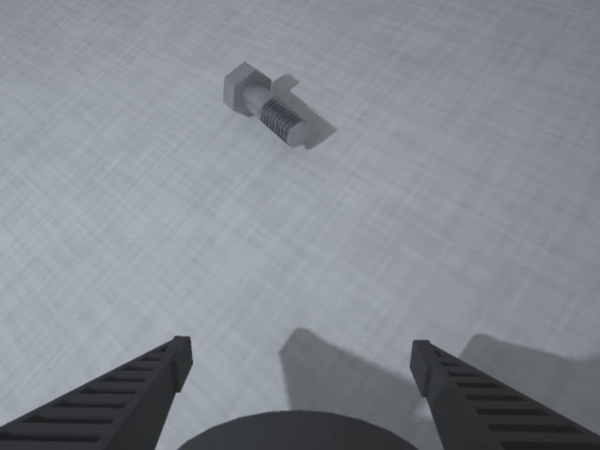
Could you figure out which of the bolt located at (263, 104) and pixel (256, 47) is farther away? pixel (256, 47)
Could you figure out which of pixel (495, 5) and pixel (69, 354) is farther away? pixel (495, 5)
Could you figure out which of pixel (292, 52) and pixel (524, 47) is farther away? pixel (292, 52)
Could you figure out which of pixel (447, 112) and pixel (415, 22) is farther away? pixel (415, 22)
